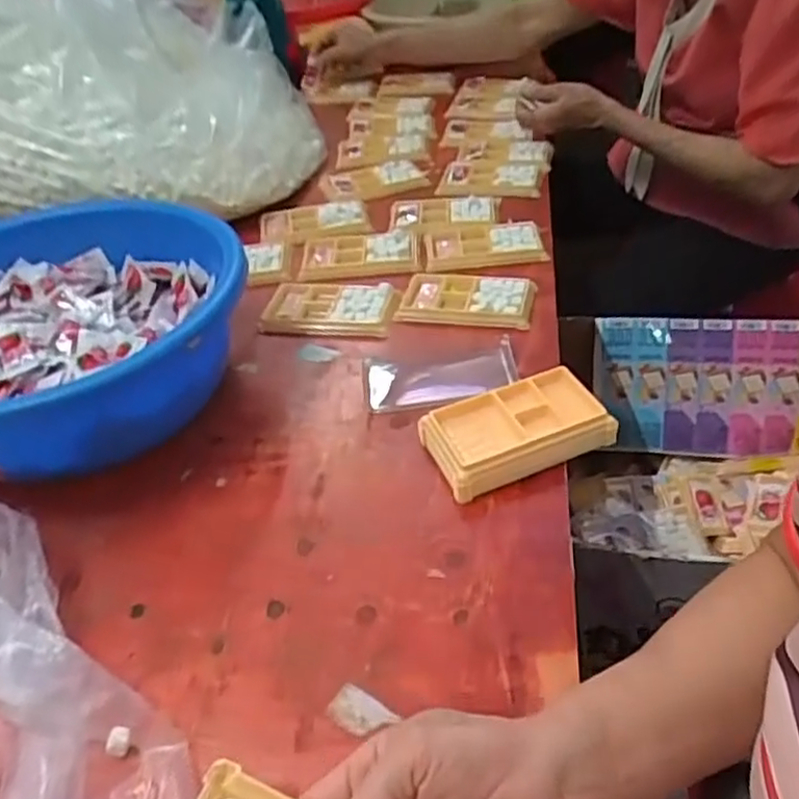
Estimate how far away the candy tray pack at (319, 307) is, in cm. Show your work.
Edges: (263, 310), (393, 310)
Real size ≈ 13.5 cm
Size in the image = 393 - 263 = 130 px
Focal length ≈ 710 px
Distance = focal length × real size / size in the image = 710 × 13.5 / 130 = 73.7 cm
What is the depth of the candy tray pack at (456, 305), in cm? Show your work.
Edges: (401, 296), (533, 304)
Real size ≈ 13.6 cm
Size in the image = √((533 - 401)² + (304 - 296)²) = 132 px
Distance = focal length × real size / size in the image = 710 × 13.6 / 132 = 73.2 cm
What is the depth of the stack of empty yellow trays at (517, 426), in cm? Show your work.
Edges: (435, 462), (595, 397)
Real size ≈ 14.0 cm
Size in the image = √((595 - 435)² + (462 - 397)²) = 173 px
Distance = focal length × real size / size in the image = 710 × 14.0 / 173 = 57.5 cm
